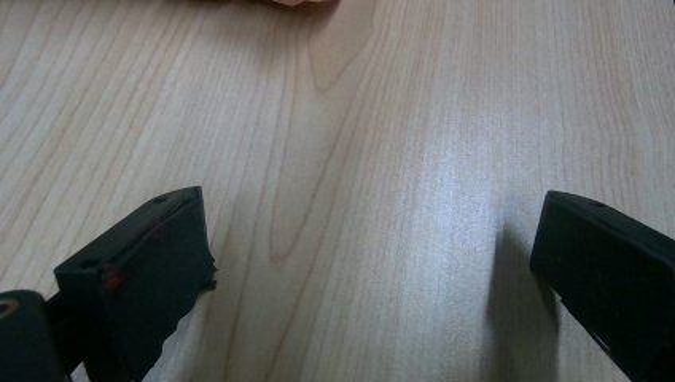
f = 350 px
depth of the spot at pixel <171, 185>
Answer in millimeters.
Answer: 105
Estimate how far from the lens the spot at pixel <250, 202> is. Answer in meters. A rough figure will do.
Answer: 0.10
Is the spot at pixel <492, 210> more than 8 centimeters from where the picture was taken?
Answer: Yep.
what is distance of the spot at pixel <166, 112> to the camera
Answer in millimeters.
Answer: 115
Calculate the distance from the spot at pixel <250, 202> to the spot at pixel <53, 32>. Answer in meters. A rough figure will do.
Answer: 0.11
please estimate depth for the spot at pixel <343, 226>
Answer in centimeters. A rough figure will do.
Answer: 10
